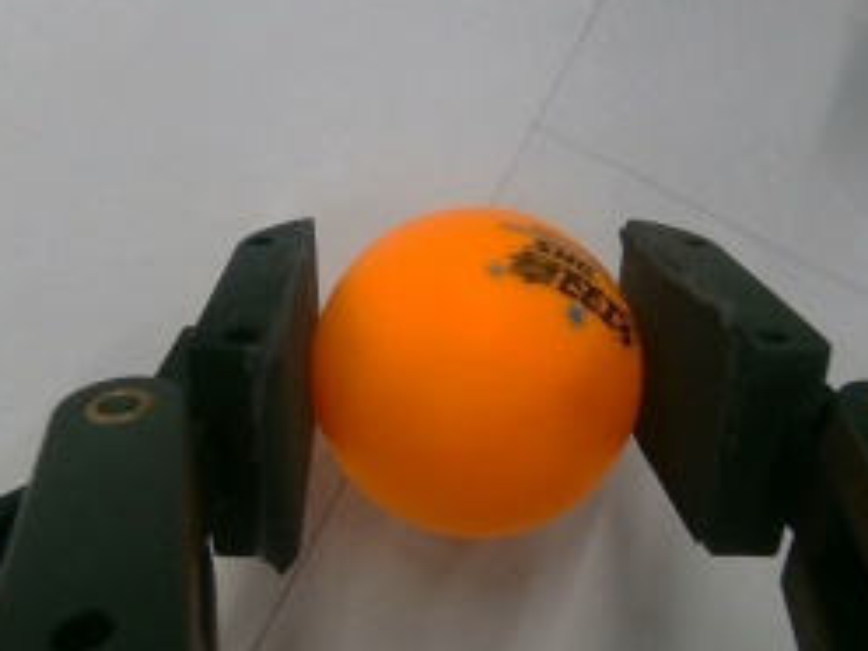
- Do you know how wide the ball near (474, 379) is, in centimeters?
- Close to 3.9 centimeters.
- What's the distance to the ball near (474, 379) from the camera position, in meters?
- Its depth is about 0.082 meters.
